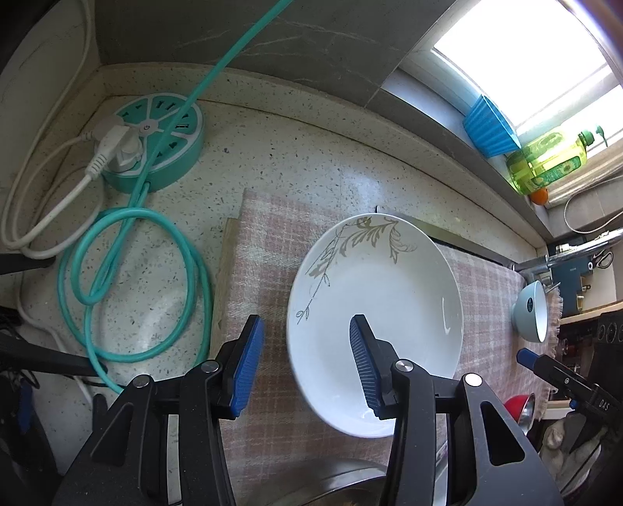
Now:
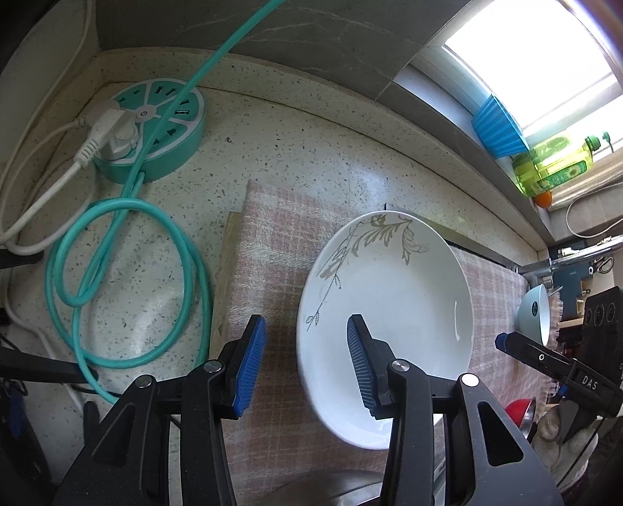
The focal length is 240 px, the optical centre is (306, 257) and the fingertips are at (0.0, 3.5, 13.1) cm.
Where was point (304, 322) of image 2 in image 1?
[294, 316]
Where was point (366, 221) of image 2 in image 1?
[352, 223]
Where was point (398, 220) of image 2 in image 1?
[384, 221]
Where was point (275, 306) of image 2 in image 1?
[269, 302]
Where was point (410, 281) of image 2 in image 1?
[399, 279]
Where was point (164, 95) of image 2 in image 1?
[165, 109]
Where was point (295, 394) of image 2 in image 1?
[289, 384]
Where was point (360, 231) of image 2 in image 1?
[347, 233]
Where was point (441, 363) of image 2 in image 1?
[433, 357]
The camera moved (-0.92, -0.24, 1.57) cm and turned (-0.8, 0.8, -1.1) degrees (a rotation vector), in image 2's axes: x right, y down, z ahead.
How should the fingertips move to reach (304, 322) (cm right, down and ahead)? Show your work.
In image 1: (294, 316)
Lens distortion: too large to triangulate
Estimated depth ≈ 13.5 cm
Right of the camera = (x − centre x) × depth / focal length = (304 − 306) × 13.5 / 240 = -0.1 cm
Down from the camera = (y − centre y) × depth / focal length = (322 − 257) × 13.5 / 240 = 3.7 cm
From the fingertips = (right, down, depth) − fingertips = (-0.1, 3.7, 13.5) − (0.0, 3.5, 13.1) = (-0.1, 0.2, 0.4) cm
Between the fingers? yes
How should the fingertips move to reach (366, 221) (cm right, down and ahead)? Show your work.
In image 1: (352, 223)
Lens distortion: small
With the camera's turn undone = (352, 223) rotated by (0.8, -0.8, 1.1) degrees = (349, 221)
Parallax in x = 349 − 366 = -17 px
Pixels from centre = 349 − 306 = 43 px
Depth = (focal length × move right − pixels from centre × move ahead) / parallax = (240 × (-0.92) − 43 × 1.57) / (-17) = (-220.8 − 67.51) / (-17) = -288.31 / (-17) = 17.0 cm
Right of the camera = (x − centre x) × depth / focal length = (366 − 306) × 17.0 / 240 = 4.2 cm
Down from the camera = (y − centre y) × depth / focal length = (221 − 257) × 17.0 / 240 = -2.5 cm
From the fingertips = (right, down, depth) − fingertips = (4.2, -2.5, 17.0) − (0.0, 3.5, 13.1) = (4.2, -6.0, 3.9) cm
Between the fingers? no
